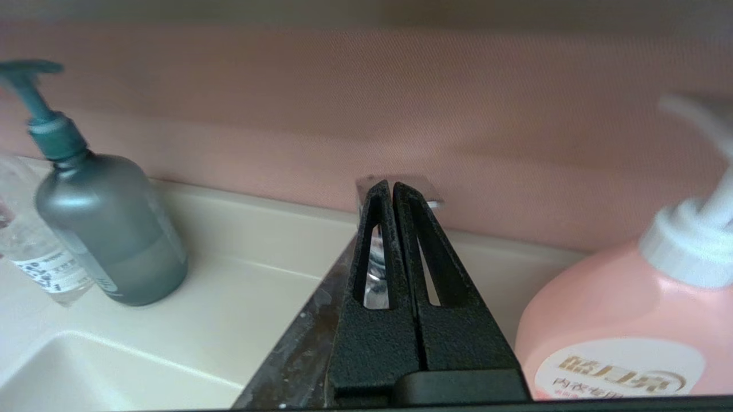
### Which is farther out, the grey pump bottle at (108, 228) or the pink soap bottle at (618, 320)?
the grey pump bottle

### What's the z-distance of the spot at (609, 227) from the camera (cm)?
25.0 centimetres

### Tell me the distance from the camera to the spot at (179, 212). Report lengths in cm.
36.4 centimetres

